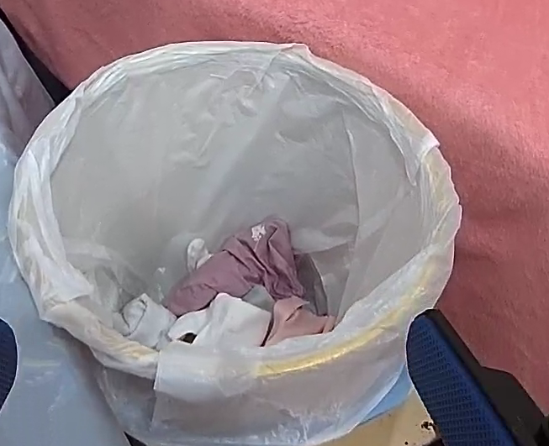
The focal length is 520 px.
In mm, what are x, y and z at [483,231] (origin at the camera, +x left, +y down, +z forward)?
(-141, 7, 332)

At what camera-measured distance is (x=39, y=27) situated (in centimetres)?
58.1

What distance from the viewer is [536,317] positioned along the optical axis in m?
0.332

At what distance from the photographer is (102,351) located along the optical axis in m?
0.209

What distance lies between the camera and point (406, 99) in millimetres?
325

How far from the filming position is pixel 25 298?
0.767ft

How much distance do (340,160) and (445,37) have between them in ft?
0.391

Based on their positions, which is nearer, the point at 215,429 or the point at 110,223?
the point at 215,429

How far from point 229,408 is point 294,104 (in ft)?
0.762

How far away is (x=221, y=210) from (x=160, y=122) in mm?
110

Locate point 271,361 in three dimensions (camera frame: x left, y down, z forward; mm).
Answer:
(1, 58, 213)

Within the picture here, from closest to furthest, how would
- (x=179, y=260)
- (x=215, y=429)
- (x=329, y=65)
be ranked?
(x=215, y=429), (x=329, y=65), (x=179, y=260)

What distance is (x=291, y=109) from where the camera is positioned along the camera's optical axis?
0.377m

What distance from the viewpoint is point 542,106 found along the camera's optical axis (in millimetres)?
303

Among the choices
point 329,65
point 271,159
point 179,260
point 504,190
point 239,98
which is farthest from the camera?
point 179,260

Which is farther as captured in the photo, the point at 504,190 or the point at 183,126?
the point at 183,126

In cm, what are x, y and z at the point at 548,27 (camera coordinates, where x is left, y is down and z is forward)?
(-22.9, -15.3, 36.4)

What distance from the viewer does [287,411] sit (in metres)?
0.233

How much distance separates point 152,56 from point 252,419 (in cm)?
24.4

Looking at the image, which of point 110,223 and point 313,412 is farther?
point 110,223

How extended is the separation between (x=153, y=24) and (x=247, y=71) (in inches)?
5.23

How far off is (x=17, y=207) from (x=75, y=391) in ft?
0.334

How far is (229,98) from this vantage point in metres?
0.379
